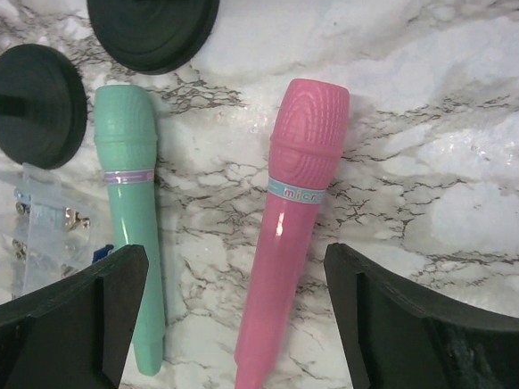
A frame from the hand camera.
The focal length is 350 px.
If you rotated the image a half turn, which side of the pink microphone would the black disc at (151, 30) be on, left or right?
right

If a flashlight at the black disc were aimed straight at the pink microphone, which way across the photo would its beam point, left or right?
right

A caption banner slides in from one edge of the photo. From which edge, top or bottom, must it come to cover the black disc before the pink microphone?
top

